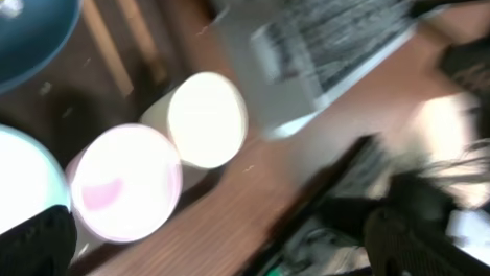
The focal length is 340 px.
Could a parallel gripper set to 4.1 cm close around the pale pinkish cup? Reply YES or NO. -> NO
